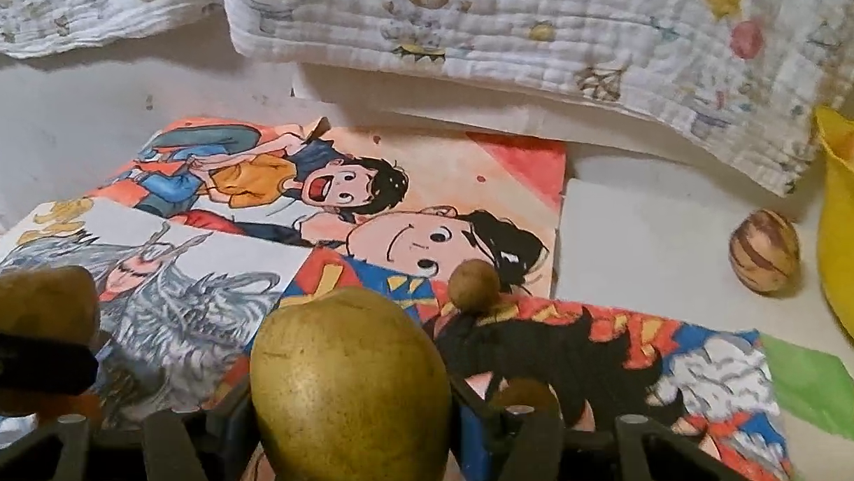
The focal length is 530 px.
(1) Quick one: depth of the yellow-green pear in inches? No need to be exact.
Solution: approximately 4 inches
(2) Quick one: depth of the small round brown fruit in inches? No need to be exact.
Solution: approximately 10 inches
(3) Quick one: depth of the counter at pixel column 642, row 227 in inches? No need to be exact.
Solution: approximately 12 inches
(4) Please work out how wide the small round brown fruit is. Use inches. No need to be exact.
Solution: approximately 1 inch
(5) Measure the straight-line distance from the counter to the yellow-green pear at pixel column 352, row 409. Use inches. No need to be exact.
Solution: approximately 11 inches
